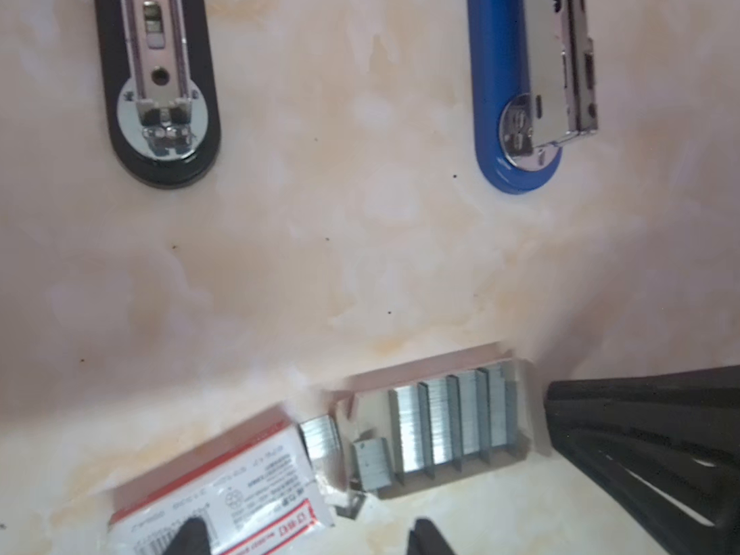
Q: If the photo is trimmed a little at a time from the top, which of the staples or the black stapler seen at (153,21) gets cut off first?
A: The black stapler.
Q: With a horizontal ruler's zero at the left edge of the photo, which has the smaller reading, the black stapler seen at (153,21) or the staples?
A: The black stapler.
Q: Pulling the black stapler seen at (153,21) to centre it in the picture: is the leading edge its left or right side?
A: Right.
